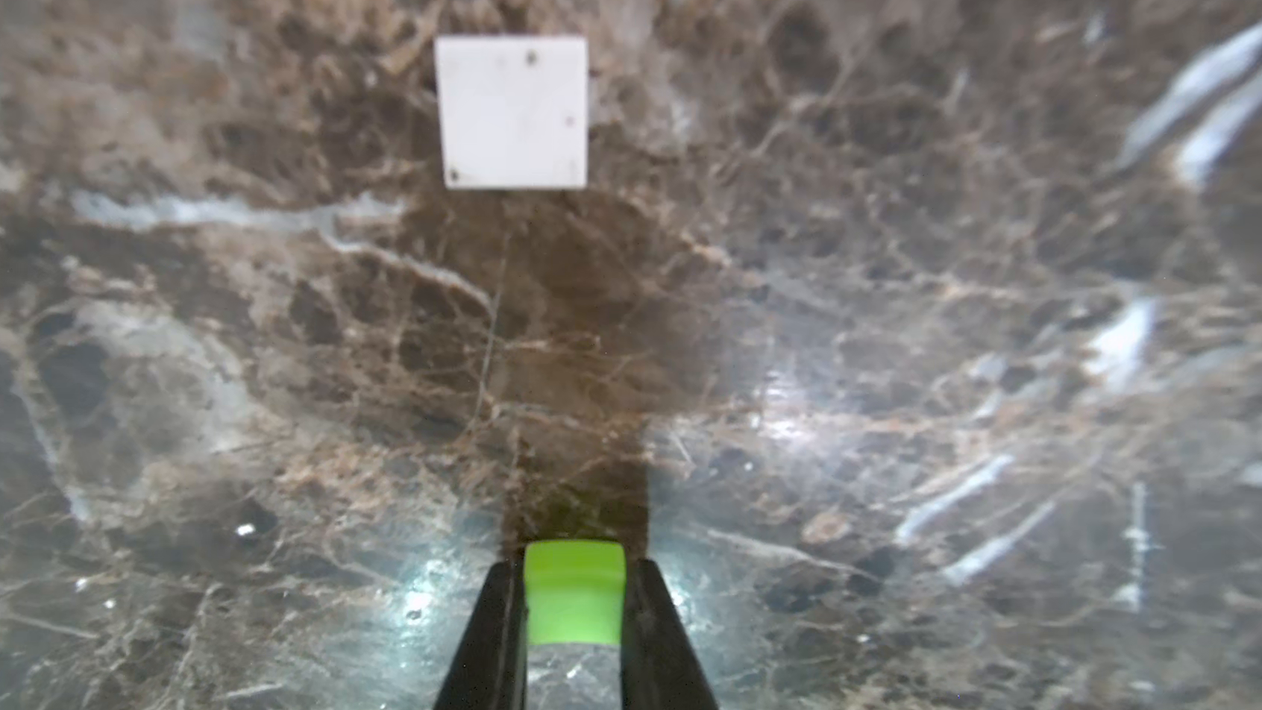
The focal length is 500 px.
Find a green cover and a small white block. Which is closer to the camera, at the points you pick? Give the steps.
Green cover: at (573, 573), depth ~ 8.6 cm
Small white block: at (534, 132), depth ~ 6.0 cm
Compare the depths: 6.0 < 8.6
Closer: small white block
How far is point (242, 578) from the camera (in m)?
0.101
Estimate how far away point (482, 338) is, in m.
0.080
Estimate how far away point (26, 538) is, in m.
0.097
